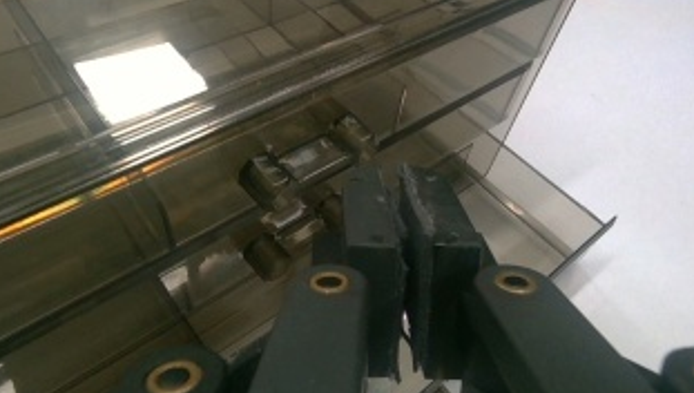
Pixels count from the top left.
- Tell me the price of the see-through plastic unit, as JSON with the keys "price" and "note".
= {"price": null, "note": "The price can't be told from the photo."}
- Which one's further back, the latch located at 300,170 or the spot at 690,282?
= spot at 690,282
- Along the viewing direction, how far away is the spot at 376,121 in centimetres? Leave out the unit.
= 13.6
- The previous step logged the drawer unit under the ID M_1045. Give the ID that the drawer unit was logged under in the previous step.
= M_1045
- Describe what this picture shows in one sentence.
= A black two-fingered gripper is in front of a smoky, see-through plastic unit with drawers and handles, one drawer pulled out, on a white surface.
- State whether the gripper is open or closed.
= Nearly closed, with a narrow gap
